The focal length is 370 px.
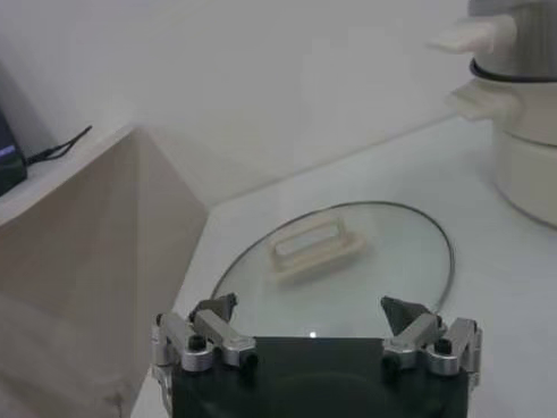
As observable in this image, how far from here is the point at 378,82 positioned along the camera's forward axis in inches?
24.37

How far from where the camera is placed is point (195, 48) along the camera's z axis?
607 mm

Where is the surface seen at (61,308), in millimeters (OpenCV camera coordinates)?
(-473, 217, 831)

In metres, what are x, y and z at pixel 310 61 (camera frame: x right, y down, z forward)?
(0.052, -0.240, 0.609)

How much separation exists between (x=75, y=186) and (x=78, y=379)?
52.2cm

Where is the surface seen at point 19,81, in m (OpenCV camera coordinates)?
(-0.432, -0.213, 0.639)

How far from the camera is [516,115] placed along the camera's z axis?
30.1 cm

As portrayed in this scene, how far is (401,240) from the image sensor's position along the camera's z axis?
40.9cm

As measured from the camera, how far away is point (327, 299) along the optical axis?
0.380 m

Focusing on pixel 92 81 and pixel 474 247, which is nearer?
pixel 474 247

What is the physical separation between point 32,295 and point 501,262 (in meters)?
0.891

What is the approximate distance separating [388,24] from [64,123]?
0.573m

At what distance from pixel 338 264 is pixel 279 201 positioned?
22.6 cm

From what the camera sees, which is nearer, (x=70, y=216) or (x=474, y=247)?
(x=474, y=247)

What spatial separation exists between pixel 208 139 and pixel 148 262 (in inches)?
11.71

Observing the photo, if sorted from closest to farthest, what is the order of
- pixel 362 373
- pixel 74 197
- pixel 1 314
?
pixel 362 373 → pixel 74 197 → pixel 1 314

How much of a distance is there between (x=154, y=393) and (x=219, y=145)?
426 millimetres

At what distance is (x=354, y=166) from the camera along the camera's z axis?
622 mm

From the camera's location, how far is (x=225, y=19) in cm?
58.7

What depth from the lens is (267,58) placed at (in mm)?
610

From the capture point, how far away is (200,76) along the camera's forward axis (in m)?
0.625

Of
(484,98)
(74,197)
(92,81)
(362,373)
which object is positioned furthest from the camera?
(74,197)

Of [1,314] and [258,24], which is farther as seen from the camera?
[1,314]
